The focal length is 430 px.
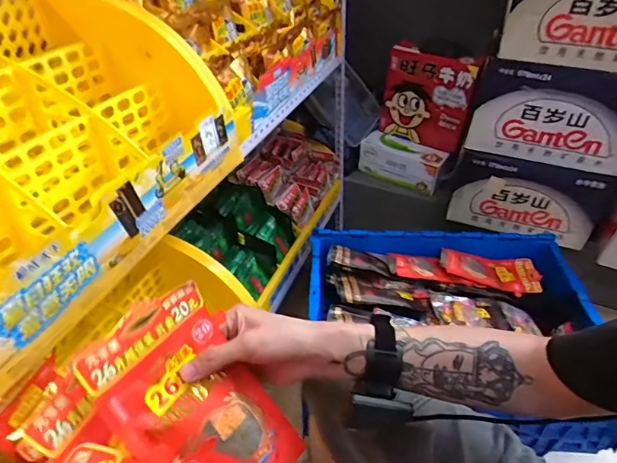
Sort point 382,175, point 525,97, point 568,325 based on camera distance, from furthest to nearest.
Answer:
point 382,175 → point 525,97 → point 568,325

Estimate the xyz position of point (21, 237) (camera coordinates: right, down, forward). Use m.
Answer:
(-0.330, 0.007, 0.498)

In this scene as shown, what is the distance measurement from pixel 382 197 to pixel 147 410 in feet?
3.921

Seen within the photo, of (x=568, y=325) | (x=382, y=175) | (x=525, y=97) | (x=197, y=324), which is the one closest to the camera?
(x=197, y=324)

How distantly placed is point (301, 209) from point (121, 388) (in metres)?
0.912

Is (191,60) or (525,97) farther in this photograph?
(525,97)

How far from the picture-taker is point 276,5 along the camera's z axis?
3.492ft

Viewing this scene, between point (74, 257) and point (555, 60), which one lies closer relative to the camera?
point (74, 257)

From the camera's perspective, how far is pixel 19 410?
0.656 m

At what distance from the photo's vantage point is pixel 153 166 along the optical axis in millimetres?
544

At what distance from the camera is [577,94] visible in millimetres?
991

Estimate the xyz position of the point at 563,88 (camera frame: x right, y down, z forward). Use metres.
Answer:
(0.587, -0.329, 0.996)

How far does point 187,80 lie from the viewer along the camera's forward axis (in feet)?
2.183

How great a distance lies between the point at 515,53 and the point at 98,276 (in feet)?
3.298

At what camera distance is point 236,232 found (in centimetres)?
106.4

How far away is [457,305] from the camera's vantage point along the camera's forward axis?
925 mm

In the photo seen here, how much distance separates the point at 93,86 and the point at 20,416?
522 millimetres

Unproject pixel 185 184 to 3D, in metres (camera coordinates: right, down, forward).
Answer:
(-0.176, -0.067, 0.617)

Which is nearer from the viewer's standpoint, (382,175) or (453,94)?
(453,94)

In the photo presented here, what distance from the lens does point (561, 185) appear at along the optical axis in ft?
3.711

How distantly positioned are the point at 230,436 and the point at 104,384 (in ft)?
0.398

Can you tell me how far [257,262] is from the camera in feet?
3.436

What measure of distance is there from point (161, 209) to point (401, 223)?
3.444 feet
